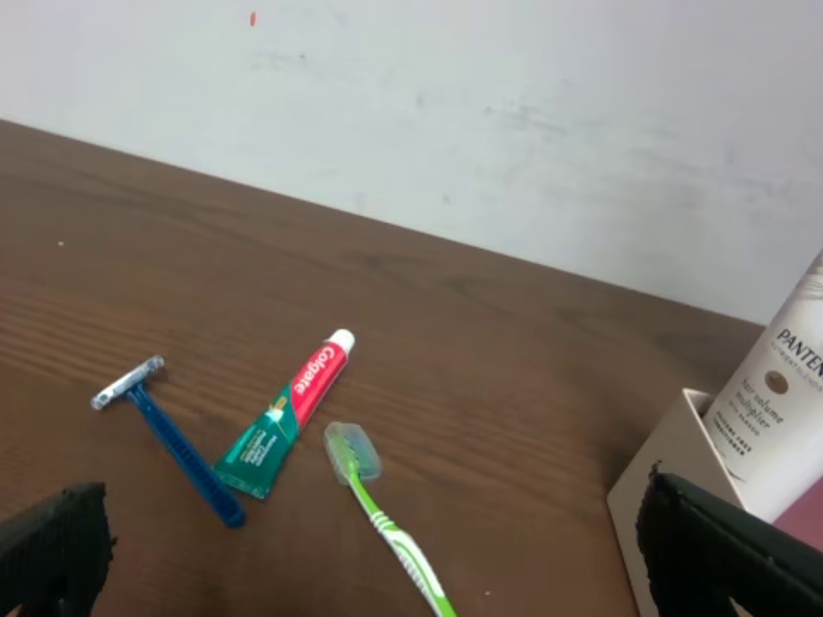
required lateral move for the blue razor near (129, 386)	Left.
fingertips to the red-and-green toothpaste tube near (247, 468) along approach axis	15 cm.
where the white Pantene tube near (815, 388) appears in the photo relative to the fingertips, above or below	Above.
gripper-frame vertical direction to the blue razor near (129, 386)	Down.
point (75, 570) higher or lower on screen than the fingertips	Lower.
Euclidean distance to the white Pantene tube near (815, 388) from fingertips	22 cm.
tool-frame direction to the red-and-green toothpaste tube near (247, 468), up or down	Down.
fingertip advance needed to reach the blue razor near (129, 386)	20 cm.
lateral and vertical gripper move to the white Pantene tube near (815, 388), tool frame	Right 18 cm, down 5 cm.
